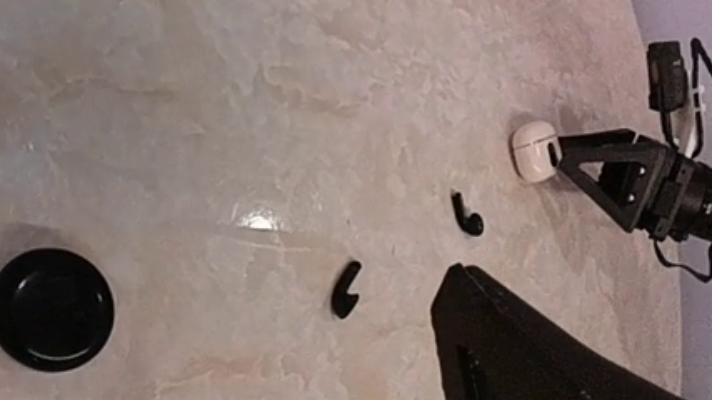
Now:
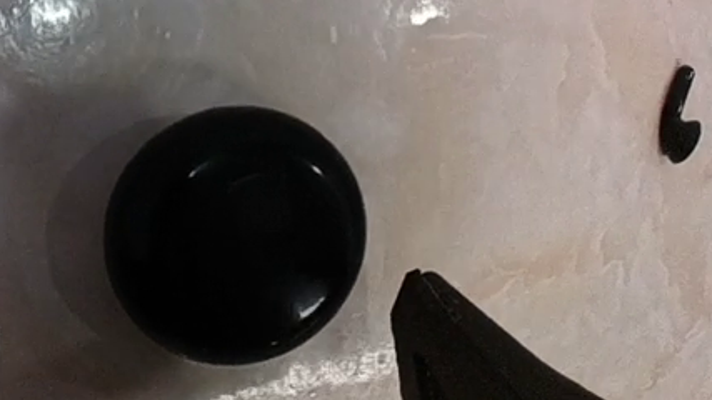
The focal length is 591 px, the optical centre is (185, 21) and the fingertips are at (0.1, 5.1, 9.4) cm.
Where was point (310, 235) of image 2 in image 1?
[84, 310]
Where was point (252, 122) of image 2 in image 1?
[62, 255]
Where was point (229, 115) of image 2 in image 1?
[51, 251]
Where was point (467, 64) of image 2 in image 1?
[185, 246]
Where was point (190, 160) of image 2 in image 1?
[31, 267]
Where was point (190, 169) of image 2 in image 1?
[29, 270]
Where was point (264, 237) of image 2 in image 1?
[62, 306]
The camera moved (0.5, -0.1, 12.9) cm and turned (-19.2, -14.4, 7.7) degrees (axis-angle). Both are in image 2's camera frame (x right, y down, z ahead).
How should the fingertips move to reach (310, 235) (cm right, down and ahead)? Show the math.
In image 1: (84, 310)
Lens distortion: too large to triangulate
Depth by eye ≈ 9.8 cm
Right of the camera ≈ 2.2 cm
Down from the camera ≈ 3.8 cm
From the fingertips = (right, down, depth) - fingertips = (2.2, 3.8, 9.8) - (0.1, 5.1, 9.4) = (2.1, -1.3, 0.4) cm
Between the fingers? maybe
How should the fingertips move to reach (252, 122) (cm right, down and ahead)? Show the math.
In image 1: (62, 255)
Lens distortion: too large to triangulate
Depth by eye ≈ 10.2 cm
Right of the camera = (x - centre x) × depth / focal length = (252 - 185) × 10.2 / 591 = 1.2 cm
Down from the camera = (y - centre y) × depth / focal length = (122 - 21) × 10.2 / 591 = 1.7 cm
From the fingertips = (right, down, depth) - fingertips = (1.2, 1.7, 10.2) - (0.1, 5.1, 9.4) = (1.1, -3.4, 0.8) cm
Between the fingers? no
